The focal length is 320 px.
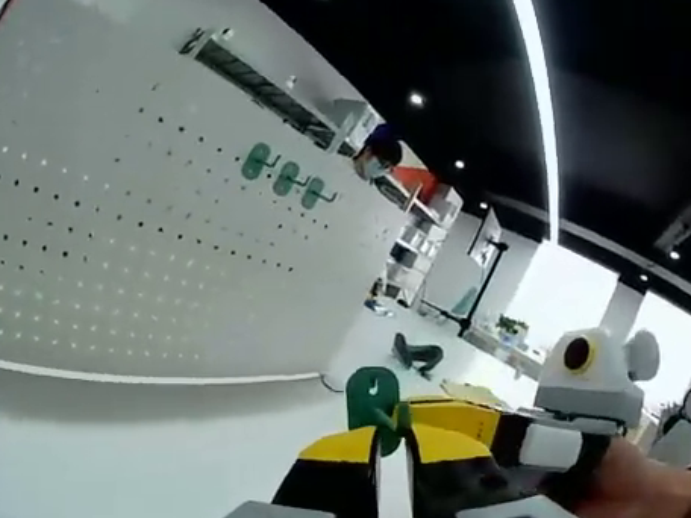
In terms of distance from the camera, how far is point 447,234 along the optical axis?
5.12 metres

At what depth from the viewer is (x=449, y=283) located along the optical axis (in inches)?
197.97

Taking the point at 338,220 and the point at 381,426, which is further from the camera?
the point at 338,220

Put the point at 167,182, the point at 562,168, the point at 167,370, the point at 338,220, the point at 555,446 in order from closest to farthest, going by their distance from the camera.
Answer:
the point at 555,446
the point at 167,182
the point at 167,370
the point at 338,220
the point at 562,168

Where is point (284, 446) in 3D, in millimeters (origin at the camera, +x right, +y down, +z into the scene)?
(-90, 248, 373)

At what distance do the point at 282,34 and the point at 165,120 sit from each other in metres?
2.98

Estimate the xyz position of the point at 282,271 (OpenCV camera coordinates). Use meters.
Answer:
(-0.091, 0.018, 0.459)

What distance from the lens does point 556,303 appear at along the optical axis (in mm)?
4445

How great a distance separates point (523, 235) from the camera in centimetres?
508.0

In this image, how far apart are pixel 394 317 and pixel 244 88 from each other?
91.21 inches

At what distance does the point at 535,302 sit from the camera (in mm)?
4624

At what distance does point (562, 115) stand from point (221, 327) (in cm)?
321.0

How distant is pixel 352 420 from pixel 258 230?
12.46 inches

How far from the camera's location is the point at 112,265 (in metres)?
0.28

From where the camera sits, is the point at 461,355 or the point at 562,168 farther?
the point at 562,168

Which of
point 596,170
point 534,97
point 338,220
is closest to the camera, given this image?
point 338,220

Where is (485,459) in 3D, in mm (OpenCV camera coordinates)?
(35, 53, 66)

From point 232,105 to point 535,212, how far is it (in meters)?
5.41

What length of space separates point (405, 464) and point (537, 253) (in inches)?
216.18

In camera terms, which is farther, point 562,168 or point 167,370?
point 562,168

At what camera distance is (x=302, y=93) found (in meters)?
2.92

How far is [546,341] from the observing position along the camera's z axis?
4.36 metres

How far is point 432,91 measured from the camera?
3.20 metres
